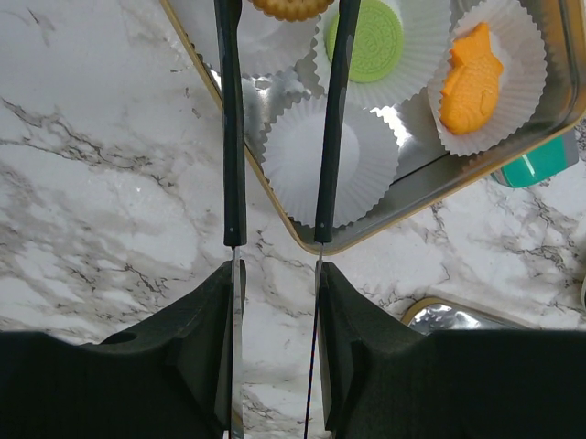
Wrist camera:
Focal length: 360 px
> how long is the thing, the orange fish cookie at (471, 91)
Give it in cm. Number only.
6.4
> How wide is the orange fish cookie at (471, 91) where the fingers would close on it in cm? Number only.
3.1
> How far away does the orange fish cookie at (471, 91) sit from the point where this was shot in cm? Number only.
21.5
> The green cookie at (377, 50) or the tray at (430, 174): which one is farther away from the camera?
tray
